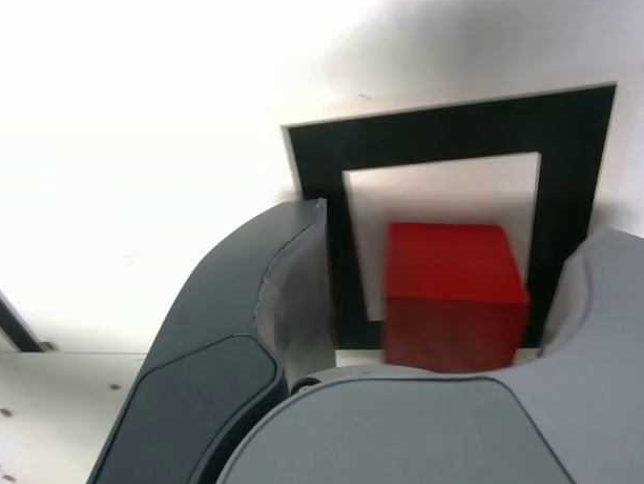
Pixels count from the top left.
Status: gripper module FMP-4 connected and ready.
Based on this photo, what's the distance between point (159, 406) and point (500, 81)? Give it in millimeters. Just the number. 118
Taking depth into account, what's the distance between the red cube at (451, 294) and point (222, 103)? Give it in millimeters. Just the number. 93
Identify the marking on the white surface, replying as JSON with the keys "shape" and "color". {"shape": "square outline", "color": "black"}
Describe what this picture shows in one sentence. A grey gripper with its fingers apart is positioned around a red cube, next to a black square outline on a white surface.
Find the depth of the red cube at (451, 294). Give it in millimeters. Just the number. 115
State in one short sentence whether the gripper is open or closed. The gripper is open.
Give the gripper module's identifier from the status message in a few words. FMP-4
